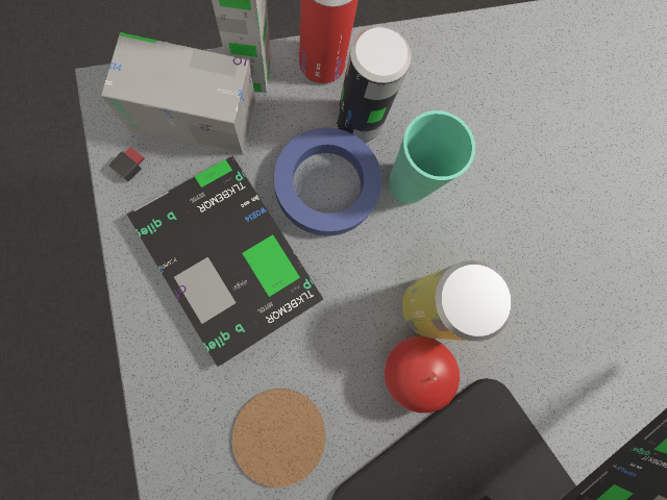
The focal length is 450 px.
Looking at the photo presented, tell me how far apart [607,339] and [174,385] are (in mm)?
465

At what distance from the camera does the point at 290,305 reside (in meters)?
0.45

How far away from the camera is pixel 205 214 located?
1.507ft

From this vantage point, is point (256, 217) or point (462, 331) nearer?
point (462, 331)

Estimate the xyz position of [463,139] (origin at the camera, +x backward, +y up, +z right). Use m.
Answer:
(-0.412, 0.102, 0.119)

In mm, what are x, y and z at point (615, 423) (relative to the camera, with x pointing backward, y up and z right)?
(-479, -186, 301)

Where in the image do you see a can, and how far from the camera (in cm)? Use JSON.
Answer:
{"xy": [459, 303], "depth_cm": 36.2}

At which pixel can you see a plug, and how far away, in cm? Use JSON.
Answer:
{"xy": [127, 164], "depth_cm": 46.6}

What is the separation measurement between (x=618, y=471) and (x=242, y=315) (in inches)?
13.56

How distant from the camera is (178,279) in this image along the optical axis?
17.54 inches

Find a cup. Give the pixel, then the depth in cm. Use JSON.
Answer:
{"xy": [433, 154], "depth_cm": 46.6}

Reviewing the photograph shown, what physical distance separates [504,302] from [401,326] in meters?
0.14

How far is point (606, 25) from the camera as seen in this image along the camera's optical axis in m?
0.56

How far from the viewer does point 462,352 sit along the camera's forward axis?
478 millimetres

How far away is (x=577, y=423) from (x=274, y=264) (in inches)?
14.27

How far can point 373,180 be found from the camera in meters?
0.48

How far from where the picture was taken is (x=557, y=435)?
47.1 cm

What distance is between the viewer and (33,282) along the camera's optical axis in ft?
3.50

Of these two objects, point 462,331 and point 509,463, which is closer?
point 462,331
